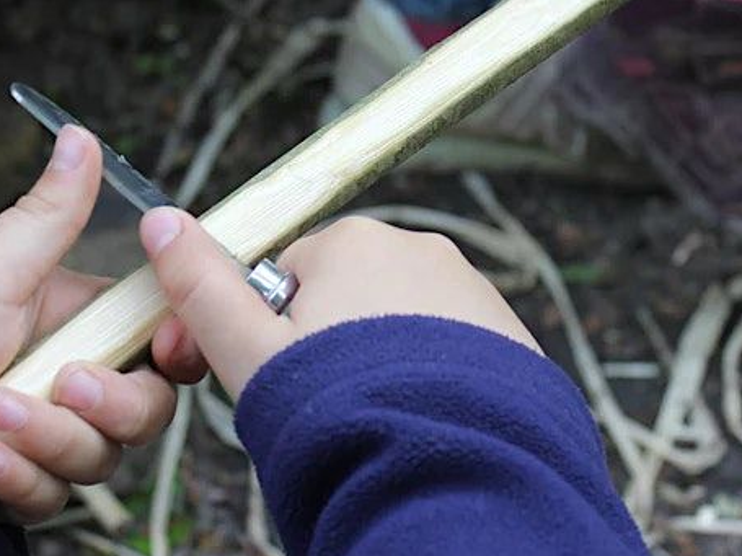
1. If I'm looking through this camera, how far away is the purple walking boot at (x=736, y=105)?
approx. 1.30 meters
